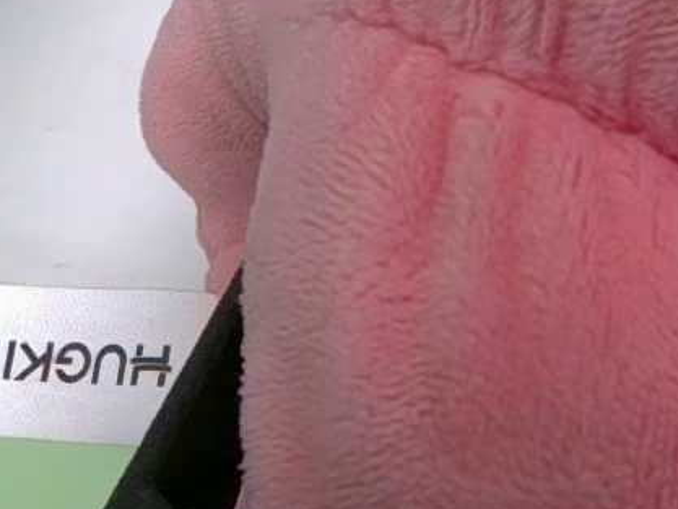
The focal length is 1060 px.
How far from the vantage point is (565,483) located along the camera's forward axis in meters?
0.068

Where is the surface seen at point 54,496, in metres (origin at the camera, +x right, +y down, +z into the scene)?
(-0.081, 0.070, 0.318)

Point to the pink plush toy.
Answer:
(571, 360)

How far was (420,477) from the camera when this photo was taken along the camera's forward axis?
2.78 inches

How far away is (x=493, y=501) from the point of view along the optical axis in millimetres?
69

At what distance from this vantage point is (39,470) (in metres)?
0.322

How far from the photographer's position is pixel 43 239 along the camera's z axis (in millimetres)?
359

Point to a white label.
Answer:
[41, 360]

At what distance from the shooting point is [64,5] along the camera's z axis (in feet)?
1.330

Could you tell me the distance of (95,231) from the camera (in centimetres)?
35.9

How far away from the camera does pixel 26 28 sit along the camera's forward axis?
403 mm
